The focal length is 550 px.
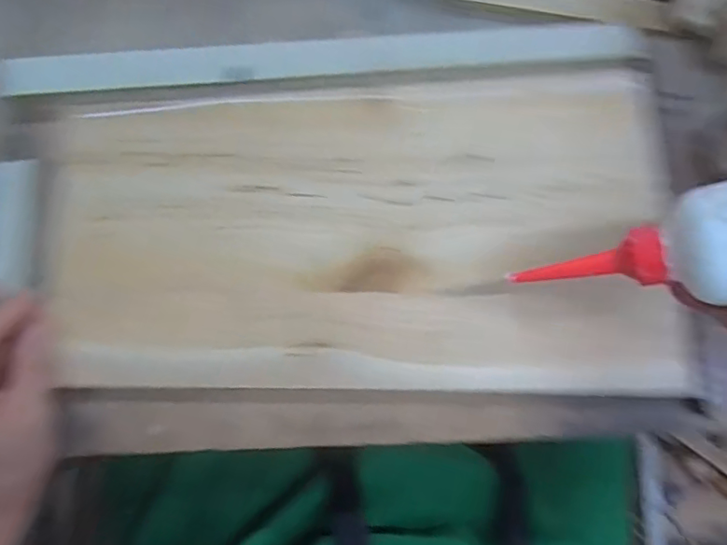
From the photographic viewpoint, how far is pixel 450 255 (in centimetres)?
38.3

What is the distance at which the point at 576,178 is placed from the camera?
0.401 metres

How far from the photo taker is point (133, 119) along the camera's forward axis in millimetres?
388

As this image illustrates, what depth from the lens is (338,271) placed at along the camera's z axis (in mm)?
376

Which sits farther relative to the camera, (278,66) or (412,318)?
(278,66)

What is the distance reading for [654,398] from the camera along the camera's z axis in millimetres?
376

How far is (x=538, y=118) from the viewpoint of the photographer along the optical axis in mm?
415

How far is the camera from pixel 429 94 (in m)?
0.412

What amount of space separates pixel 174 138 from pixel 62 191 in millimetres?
83

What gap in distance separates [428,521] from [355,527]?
0.059 m

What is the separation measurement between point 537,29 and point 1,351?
430 millimetres

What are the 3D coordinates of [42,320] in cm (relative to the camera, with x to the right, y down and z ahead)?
(-20.0, 3.0, 33.7)

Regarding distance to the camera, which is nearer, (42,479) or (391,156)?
(42,479)

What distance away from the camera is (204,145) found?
39.0 centimetres

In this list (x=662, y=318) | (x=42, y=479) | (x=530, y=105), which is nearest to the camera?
(x=42, y=479)

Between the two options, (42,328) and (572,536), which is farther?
(572,536)

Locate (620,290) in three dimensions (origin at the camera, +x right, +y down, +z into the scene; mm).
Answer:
(177, 12, 382)

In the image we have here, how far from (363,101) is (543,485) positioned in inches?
13.30

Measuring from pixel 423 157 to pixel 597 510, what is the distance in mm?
322

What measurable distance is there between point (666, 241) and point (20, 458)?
1.210 feet

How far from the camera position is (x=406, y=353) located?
1.181 ft

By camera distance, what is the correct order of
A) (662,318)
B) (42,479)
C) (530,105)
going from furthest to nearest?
(530,105), (662,318), (42,479)

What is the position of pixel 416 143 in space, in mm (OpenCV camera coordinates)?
(39, -96, 407)
